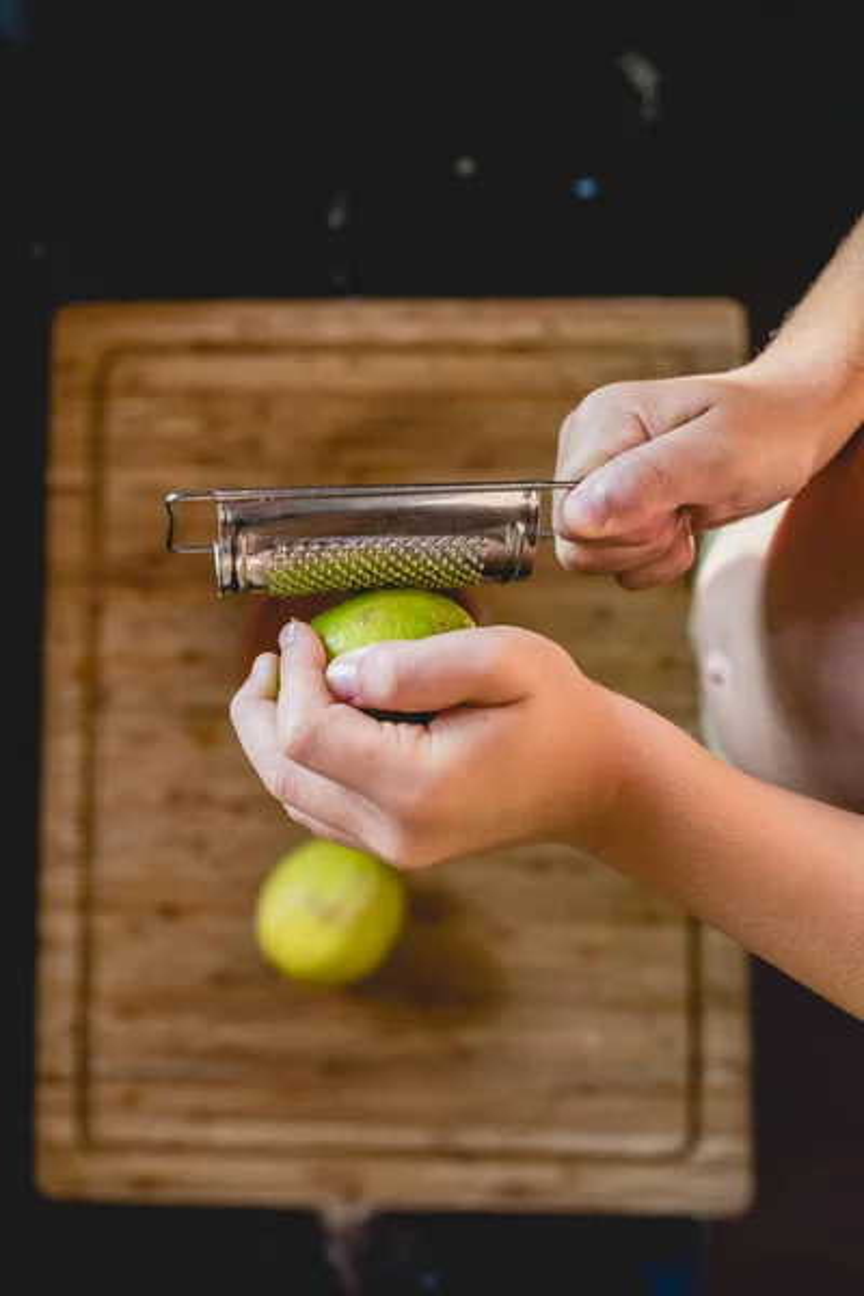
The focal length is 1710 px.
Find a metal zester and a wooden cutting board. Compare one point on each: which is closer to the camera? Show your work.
Metal zester: at (372, 534), depth ≈ 54.6 cm
Wooden cutting board: at (186, 832), depth ≈ 83.0 cm
Compare the depths: 54.6 < 83.0
Closer: metal zester
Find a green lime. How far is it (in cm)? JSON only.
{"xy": [387, 618], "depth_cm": 53.5}
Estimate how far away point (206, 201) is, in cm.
93.0
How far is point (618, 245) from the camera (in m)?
0.92
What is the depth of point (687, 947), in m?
0.83
